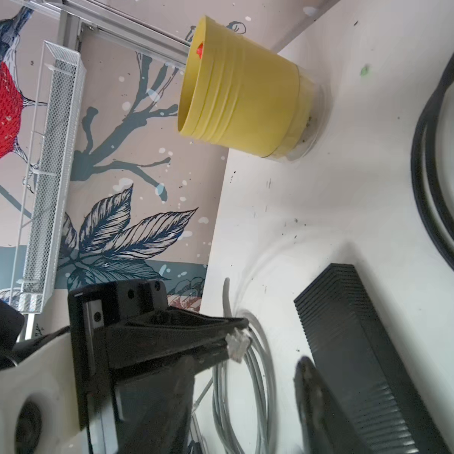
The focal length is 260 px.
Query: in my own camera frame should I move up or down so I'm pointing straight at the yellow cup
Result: up
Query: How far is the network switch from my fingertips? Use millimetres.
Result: 141
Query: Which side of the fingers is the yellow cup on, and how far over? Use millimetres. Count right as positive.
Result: -6
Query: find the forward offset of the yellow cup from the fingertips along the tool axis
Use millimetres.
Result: 221
